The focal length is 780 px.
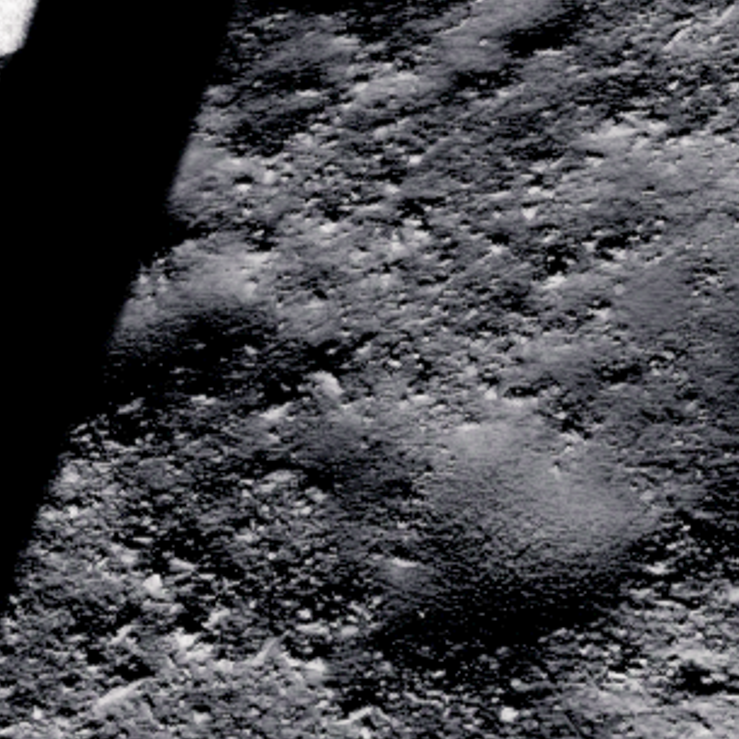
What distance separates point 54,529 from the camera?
352 centimetres

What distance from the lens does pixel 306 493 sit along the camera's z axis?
324cm

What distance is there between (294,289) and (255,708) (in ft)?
6.55

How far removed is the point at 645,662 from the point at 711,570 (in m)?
0.39

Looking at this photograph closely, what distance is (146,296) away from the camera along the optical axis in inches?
168

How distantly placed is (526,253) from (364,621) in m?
1.77

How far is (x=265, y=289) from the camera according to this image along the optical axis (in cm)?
403

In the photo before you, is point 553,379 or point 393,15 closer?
point 553,379

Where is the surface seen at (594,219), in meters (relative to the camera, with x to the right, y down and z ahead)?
(1.01, -0.64, 3.51)

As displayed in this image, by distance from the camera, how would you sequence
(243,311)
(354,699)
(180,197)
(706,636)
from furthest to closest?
1. (180,197)
2. (243,311)
3. (354,699)
4. (706,636)

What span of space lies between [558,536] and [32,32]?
5229mm

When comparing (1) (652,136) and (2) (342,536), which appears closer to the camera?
(2) (342,536)

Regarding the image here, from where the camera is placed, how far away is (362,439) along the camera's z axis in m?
3.31

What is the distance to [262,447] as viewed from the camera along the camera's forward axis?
3455mm

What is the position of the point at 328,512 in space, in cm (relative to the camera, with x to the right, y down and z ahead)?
(-16, 59, 315)

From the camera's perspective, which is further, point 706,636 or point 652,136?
point 652,136

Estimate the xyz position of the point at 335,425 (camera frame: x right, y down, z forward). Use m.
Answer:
(-0.13, 0.26, 3.41)

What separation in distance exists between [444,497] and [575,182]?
1.63 metres

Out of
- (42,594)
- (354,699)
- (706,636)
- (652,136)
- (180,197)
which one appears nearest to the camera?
(706,636)

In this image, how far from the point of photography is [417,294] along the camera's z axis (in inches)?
144

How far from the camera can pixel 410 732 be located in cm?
252

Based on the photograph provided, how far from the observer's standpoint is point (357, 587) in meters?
2.91

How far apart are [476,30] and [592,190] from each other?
4.59ft
